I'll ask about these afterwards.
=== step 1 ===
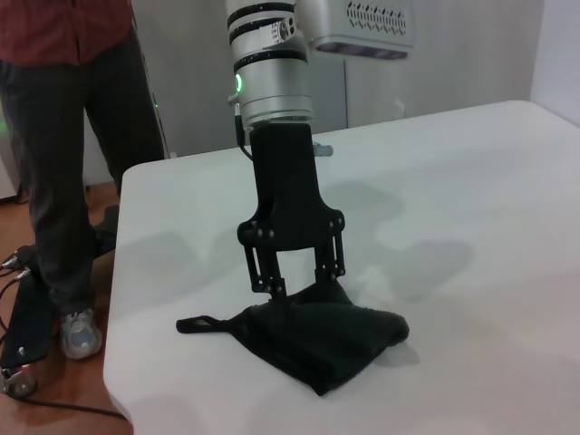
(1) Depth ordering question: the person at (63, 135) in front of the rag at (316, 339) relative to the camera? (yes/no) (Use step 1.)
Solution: no
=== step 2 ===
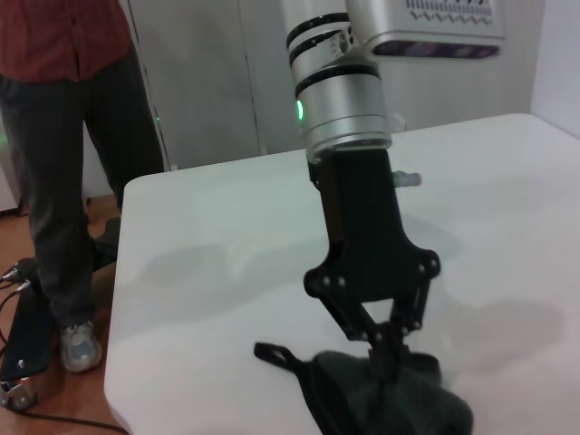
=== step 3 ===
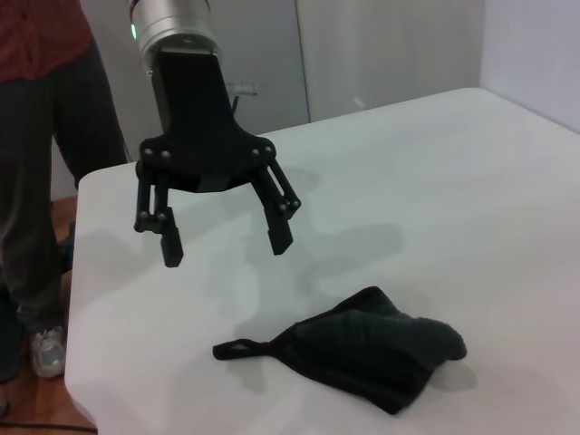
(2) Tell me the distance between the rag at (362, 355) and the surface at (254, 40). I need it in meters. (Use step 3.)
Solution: ~1.723 m
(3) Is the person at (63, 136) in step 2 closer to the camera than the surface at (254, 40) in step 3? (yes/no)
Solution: yes
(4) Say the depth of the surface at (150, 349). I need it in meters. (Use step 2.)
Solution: ~0.443 m
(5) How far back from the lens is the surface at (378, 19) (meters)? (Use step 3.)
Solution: ~1.484 m
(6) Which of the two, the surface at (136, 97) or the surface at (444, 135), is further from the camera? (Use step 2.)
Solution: the surface at (136, 97)
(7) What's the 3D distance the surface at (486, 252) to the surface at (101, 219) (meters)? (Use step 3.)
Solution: ~0.397 m
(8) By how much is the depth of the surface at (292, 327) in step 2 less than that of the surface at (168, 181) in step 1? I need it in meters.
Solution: 0.215 m
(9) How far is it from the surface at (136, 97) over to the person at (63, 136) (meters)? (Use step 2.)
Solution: ~0.232 m
